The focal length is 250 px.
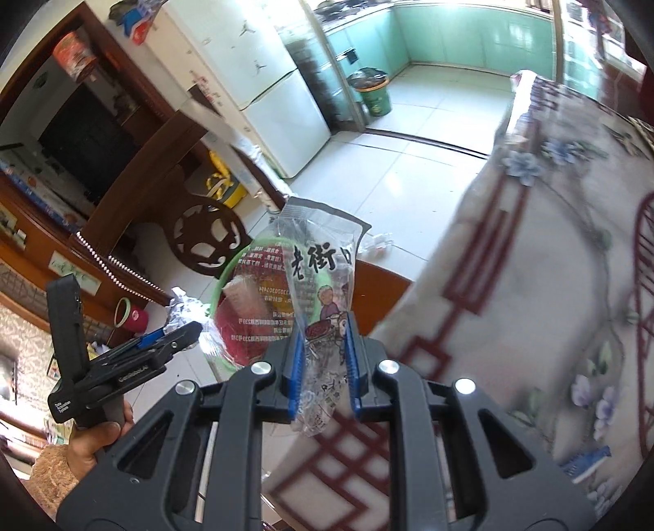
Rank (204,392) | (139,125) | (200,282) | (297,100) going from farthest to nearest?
(139,125) → (200,282) → (297,100) → (204,392)

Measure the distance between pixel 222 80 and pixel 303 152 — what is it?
0.747m

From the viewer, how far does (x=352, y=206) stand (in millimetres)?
1318

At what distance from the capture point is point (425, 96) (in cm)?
161.1

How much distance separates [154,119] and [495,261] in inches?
119.22

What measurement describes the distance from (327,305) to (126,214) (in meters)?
0.482

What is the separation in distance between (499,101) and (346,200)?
4.877 feet

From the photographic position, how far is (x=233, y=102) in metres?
1.123

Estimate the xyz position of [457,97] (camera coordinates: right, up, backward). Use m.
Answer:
(1.024, 1.235, -1.472)

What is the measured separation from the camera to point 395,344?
21.1 cm

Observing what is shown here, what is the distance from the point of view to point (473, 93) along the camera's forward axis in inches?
56.51

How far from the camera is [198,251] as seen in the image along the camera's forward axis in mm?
528

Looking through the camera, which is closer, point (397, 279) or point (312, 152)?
point (397, 279)

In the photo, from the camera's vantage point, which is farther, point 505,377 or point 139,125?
point 139,125

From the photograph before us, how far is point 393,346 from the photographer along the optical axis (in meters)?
0.212

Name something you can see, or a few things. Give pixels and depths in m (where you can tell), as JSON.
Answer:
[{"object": "green floor bin", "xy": [374, 92], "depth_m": 1.489}, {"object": "flowered cover", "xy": [531, 306], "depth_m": 0.170}, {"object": "clear printed plastic bag", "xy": [319, 261]}, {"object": "white fridge", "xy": [261, 90], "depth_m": 1.173}]

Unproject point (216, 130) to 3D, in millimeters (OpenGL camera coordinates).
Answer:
(-215, 247, -416)

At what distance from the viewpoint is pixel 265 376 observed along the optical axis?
73mm
